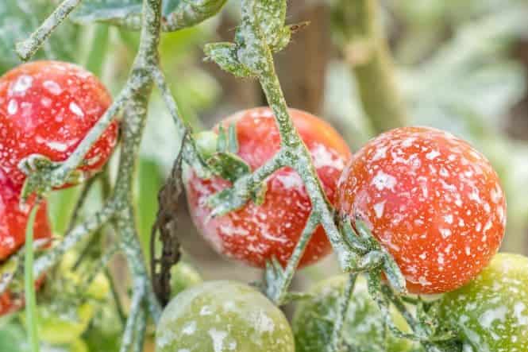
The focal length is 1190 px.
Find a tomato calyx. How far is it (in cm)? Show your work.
Position in the image: (46, 176)
Edge pixels: (25, 175), (82, 173)
Size in the image = √((82 − 25)² + (175 − 173)²) = 57 px
True size ≈ 1.2 cm
Depth = focal length × true size ÷ size in the image = 1190 × 1.2 ÷ 57 = 25.1 cm
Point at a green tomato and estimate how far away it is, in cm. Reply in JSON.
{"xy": [225, 350], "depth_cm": 23.3}
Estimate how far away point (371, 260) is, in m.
0.224
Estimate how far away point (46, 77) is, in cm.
24.5
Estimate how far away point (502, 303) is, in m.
0.237
